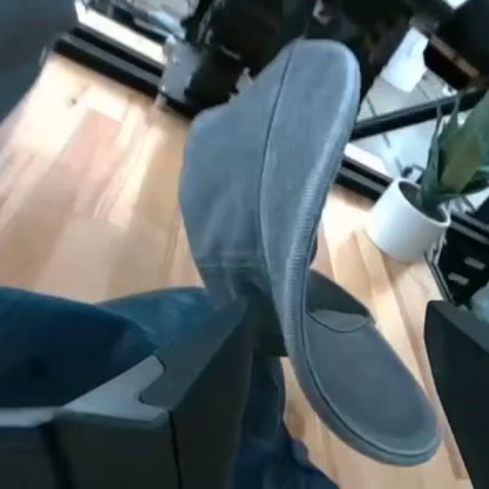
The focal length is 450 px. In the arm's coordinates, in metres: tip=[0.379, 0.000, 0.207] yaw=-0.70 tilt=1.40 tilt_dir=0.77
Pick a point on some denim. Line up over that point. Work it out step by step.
Denim: pixel (7, 346)
Going straight down, the gripper lands at: (316, 364)
Gap right in the image ~ -0.097 m
Gap up in the image ~ 0.071 m
Image right, in the arm's axes = (cos(yaw), sin(yaw)) = (cos(-0.70), sin(-0.70)) = (0.765, -0.644)
Image up, in the arm's axes = (-sin(yaw), cos(yaw)) = (0.644, 0.765)
Move = gap right * image right + gap up * image up = -0.097 * (0.765, -0.644) + 0.071 * (0.644, 0.765) = (-0.028, 0.117) m
Goal = tip + move = (0.379, 0.000) + (-0.028, 0.117) = (0.351, 0.117) m
Length of the move = sqrt((-0.028)**2 + 0.117**2) = 0.120 m
Lined up before moving (within 0.02 m)? 0.120 >= 0.02, so no
